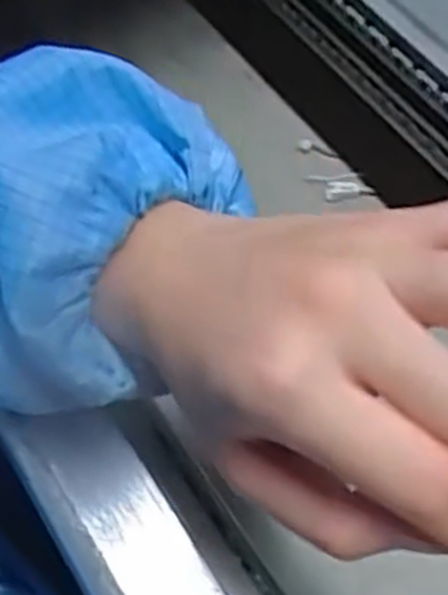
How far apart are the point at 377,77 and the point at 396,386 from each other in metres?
0.314

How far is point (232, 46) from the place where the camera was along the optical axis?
2.032 ft

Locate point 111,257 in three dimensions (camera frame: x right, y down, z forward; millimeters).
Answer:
(-34, -12, 278)

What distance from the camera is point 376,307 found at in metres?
0.216

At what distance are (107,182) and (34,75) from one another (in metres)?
0.046

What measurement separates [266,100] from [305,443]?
0.429 metres

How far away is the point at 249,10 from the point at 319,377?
0.417 meters

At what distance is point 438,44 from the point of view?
0.454m

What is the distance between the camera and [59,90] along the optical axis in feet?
0.957

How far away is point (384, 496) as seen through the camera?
8.28 inches

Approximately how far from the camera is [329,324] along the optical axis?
216 mm

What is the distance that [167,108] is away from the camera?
0.303 m

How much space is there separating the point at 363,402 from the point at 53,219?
0.108m

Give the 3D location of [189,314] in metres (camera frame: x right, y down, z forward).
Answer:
(-0.010, 0.005, 0.251)

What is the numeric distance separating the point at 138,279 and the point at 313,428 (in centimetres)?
8.4

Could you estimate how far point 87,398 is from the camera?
0.288m

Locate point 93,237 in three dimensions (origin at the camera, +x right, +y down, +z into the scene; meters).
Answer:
(-0.039, -0.017, 0.270)

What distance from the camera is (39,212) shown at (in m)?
0.263
